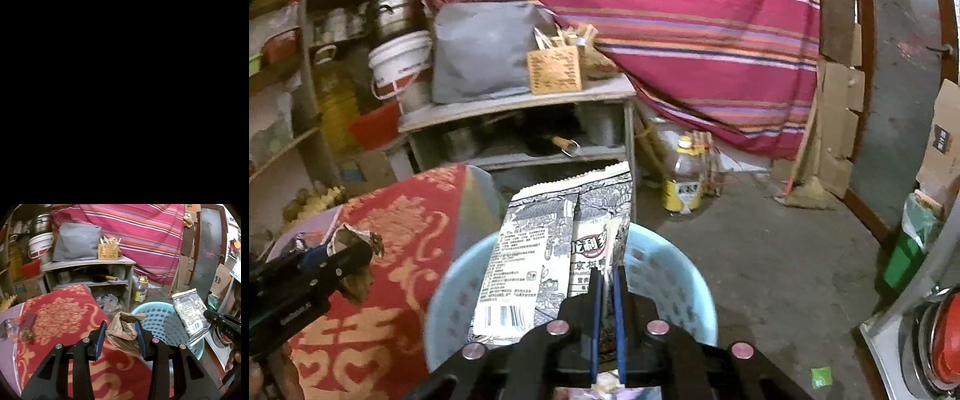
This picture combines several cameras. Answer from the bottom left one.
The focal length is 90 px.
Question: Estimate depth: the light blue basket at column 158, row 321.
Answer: That's 35.6 centimeters.

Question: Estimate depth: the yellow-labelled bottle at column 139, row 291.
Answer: That's 108.8 centimeters.

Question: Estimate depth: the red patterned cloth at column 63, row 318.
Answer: That's 24.8 centimeters.

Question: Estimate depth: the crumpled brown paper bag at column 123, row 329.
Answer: That's 10.0 centimeters.

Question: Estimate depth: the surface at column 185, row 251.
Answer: That's 115.0 centimeters.

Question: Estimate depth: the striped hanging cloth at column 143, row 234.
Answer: That's 88.9 centimeters.

